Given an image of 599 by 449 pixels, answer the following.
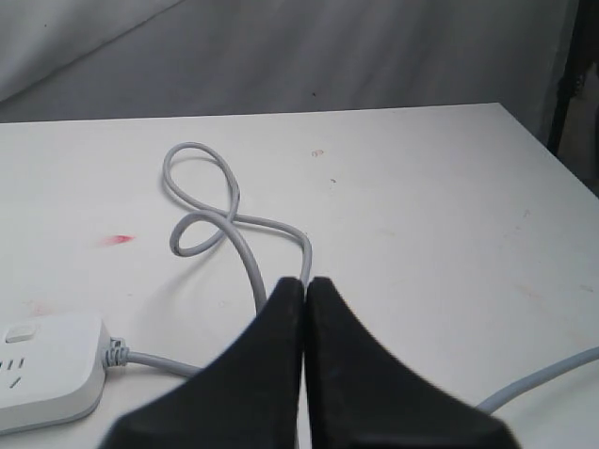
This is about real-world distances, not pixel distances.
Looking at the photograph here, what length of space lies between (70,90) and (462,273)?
2.841 ft

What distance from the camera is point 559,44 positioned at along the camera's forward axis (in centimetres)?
94.3

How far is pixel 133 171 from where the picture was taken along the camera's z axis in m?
0.543

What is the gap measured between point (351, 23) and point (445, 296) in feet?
2.257

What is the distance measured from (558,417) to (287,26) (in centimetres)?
80.3

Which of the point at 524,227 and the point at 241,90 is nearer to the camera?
the point at 524,227

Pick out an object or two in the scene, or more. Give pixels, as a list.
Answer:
- cord [248,257]

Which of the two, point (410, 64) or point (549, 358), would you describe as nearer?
point (549, 358)

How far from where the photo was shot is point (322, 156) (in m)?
0.565

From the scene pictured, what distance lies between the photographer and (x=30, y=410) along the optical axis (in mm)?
269

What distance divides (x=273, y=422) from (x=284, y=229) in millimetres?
387

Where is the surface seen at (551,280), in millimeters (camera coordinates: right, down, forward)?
(207, 46, 388)

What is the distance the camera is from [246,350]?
0.263 ft

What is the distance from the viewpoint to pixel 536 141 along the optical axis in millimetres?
587

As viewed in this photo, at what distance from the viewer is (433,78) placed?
967mm

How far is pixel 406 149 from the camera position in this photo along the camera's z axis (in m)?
0.575

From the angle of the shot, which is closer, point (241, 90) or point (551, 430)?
point (551, 430)

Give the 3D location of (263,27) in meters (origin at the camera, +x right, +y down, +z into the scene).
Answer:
(-0.070, -0.383, 0.890)
